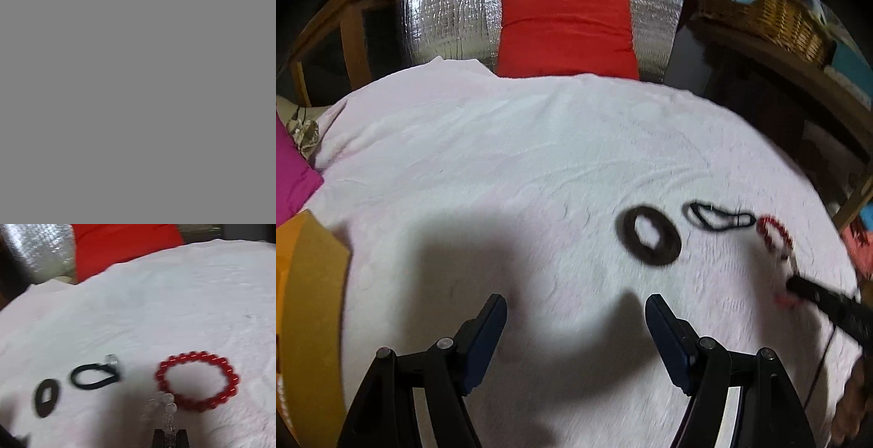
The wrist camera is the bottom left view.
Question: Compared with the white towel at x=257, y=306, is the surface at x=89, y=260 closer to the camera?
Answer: no

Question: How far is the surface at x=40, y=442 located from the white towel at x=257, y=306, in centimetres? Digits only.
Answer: 28.1

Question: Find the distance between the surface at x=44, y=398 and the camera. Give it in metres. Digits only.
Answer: 0.204

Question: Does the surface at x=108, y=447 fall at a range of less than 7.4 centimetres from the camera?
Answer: no

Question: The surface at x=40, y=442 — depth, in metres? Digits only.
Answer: 0.160

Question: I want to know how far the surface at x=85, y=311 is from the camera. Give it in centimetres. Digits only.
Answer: 34.5

